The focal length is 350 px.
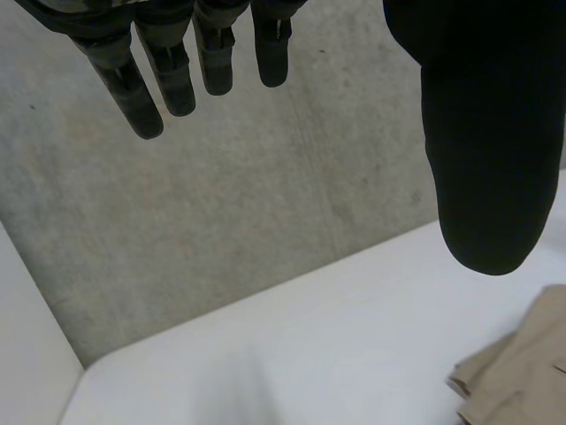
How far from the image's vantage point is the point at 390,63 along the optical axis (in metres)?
0.712

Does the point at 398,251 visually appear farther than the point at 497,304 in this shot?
Yes

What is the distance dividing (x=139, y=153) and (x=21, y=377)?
0.395m

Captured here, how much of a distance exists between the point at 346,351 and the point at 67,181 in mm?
554

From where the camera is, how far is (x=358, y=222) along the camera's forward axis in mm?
770

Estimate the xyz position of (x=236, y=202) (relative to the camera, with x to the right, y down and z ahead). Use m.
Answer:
(-0.094, -0.026, 0.693)

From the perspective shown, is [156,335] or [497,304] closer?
[497,304]

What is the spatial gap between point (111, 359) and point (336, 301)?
17.72 inches

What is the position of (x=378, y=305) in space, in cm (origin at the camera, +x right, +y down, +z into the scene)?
(16.1, 15.3, 58.7)

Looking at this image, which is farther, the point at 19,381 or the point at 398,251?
the point at 398,251

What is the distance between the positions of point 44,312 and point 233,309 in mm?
342

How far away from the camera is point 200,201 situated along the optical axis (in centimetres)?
67.5

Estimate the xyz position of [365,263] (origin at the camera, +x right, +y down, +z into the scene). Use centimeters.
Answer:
(17.1, 10.0, 72.5)

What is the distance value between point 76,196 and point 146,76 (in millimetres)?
247

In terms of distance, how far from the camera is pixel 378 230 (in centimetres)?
78.7

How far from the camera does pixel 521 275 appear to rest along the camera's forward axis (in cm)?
53.1

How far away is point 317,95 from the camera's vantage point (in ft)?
2.258

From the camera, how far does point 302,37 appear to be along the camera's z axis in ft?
2.159

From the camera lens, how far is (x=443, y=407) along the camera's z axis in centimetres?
39.9

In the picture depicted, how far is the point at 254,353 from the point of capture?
594mm

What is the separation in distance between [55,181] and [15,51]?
210mm
